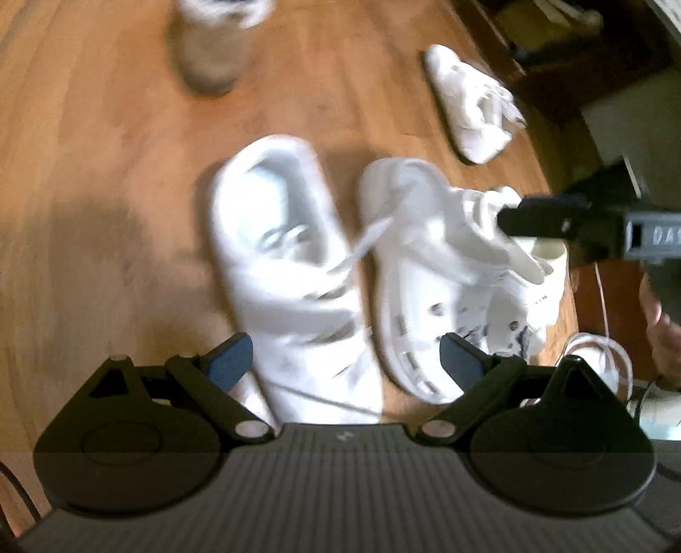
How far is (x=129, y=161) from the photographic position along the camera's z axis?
21.4 centimetres

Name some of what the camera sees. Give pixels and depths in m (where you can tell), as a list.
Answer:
- white clog (409, 272): 0.286 m
- white sneaker (281, 264)

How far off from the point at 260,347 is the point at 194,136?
0.647ft

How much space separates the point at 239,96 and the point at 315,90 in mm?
99

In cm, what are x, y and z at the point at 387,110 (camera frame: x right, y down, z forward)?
(5.7, -21.8, 39.8)

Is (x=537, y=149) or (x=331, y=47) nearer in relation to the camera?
(x=331, y=47)

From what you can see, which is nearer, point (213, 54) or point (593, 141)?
point (213, 54)

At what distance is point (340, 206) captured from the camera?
0.320 m

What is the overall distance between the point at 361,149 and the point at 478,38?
0.703 metres

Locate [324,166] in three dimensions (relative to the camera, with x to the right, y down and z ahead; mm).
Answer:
(-23, -106, 320)

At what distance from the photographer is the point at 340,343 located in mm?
241

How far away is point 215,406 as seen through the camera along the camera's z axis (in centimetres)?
6.8

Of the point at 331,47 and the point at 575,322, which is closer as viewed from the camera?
the point at 331,47

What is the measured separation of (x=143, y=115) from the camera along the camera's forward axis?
0.224 meters

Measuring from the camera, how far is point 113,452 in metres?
0.044

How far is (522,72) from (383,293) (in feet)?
2.544

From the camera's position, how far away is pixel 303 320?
23.0 cm

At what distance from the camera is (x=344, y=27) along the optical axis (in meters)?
0.399
